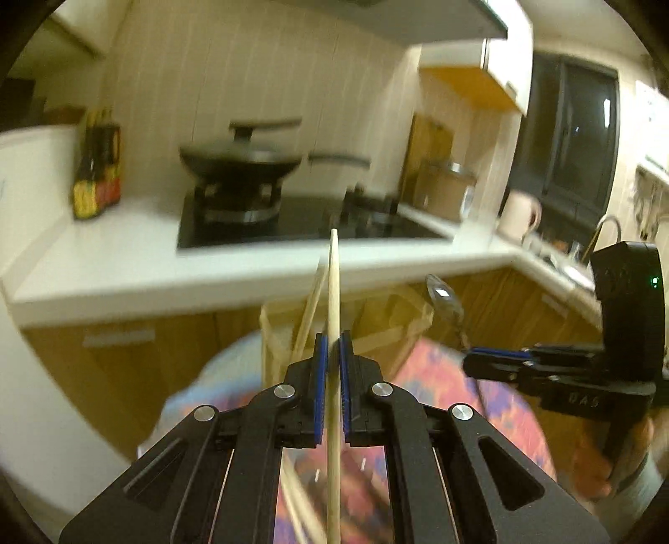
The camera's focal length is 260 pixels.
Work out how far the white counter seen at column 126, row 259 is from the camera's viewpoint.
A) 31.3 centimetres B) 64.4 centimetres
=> A) 31.3 centimetres
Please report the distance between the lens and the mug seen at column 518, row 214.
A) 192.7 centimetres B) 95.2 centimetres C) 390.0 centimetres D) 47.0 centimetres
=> B) 95.2 centimetres
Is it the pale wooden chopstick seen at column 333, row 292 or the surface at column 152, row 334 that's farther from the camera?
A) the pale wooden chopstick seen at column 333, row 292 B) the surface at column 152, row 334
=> B) the surface at column 152, row 334
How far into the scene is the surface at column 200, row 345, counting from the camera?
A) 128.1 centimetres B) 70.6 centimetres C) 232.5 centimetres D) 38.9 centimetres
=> D) 38.9 centimetres
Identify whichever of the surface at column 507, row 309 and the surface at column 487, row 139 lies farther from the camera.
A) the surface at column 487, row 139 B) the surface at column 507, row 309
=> A) the surface at column 487, row 139
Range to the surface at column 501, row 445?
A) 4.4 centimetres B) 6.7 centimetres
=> A) 4.4 centimetres
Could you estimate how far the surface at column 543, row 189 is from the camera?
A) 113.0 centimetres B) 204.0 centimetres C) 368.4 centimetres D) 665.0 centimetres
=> A) 113.0 centimetres
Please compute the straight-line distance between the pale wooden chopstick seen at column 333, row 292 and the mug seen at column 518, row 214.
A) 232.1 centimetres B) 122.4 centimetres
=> B) 122.4 centimetres
